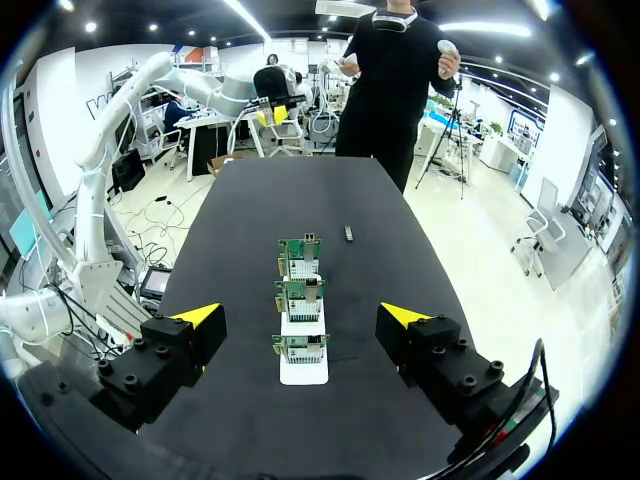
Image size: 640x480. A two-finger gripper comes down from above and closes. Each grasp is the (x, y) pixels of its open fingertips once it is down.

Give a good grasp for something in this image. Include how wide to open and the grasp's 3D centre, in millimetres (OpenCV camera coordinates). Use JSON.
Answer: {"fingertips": [[267, 346], [334, 340]], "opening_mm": 87, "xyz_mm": [-9, 139, 241]}

